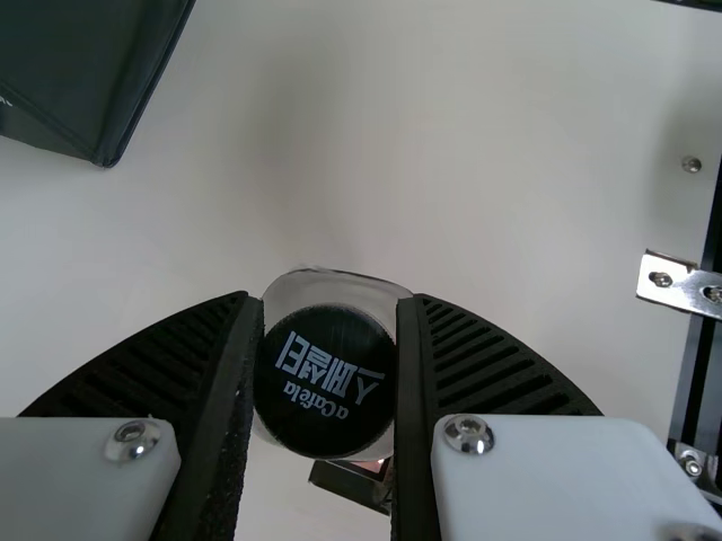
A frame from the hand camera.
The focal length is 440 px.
Query: Camera distance of the black cap seen at 326,423, in centimetres? Number only.
Result: 11.2
Query: How far would I have to move to get from the spot at pixel 320,169 to the spot at pixel 707,242 in a straight line, in centimetres? Number only.
Result: 30.0
Query: Please identify which of the spot at pixel 211,343 and the spot at pixel 707,242 is nearest the camera.
Result: spot at pixel 211,343
Query: More than 70 cm between the camera and the spot at pixel 592,91?
Result: No.
